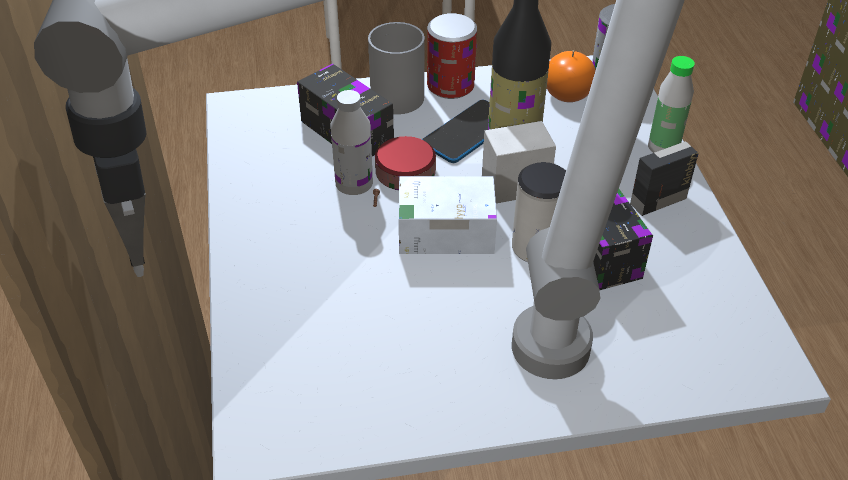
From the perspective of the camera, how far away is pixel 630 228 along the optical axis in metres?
1.165

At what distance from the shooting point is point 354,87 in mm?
1374

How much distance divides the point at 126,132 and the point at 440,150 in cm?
59.9

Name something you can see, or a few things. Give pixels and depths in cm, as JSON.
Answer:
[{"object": "can", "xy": [404, 160], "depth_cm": 132.1}, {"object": "mug", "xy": [397, 67], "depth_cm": 139.0}]

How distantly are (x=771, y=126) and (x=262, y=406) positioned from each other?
2144 millimetres

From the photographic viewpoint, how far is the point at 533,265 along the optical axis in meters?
1.029

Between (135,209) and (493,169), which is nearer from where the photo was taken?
(135,209)

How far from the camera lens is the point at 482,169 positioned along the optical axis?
4.377ft

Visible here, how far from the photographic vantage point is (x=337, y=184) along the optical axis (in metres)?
1.325

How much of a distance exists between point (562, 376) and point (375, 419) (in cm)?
21.9

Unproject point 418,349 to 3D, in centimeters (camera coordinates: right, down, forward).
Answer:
(-0.6, 12.9, 113.3)

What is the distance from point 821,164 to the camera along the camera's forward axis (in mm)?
2664

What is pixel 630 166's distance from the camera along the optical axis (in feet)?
4.485

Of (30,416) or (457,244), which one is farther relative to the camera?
(30,416)

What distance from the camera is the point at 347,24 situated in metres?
3.158

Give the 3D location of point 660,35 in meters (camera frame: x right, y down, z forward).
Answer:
(0.197, -0.170, 0.799)

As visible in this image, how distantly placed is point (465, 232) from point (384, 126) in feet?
0.779

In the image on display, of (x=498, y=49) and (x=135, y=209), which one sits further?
(x=498, y=49)
